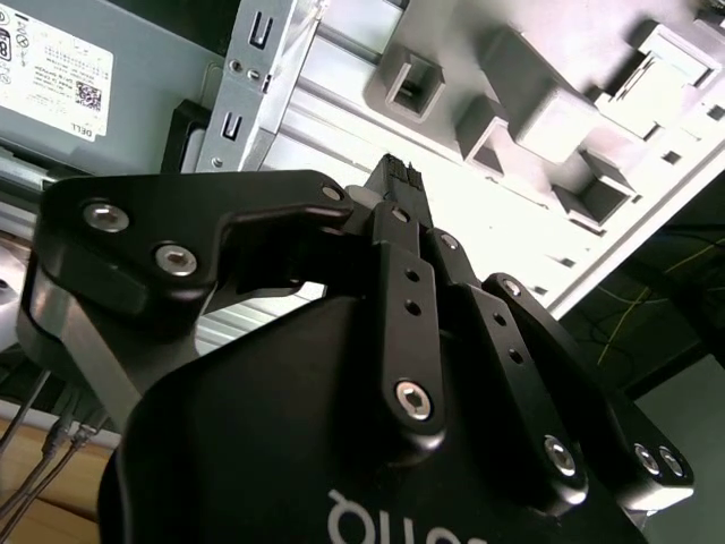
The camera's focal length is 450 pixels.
Question: distance from camera to the point at (418, 340)? Tell me briefly.
Answer: Approximately 82 millimetres.

Question: From where this photo was taken, how far away is the point at (77, 381)? Tell me briefly.
Answer: 86 millimetres, roughly.

Question: Find the depth of the point at (382, 48). Tell me briefly.
Answer: Roughly 313 millimetres.

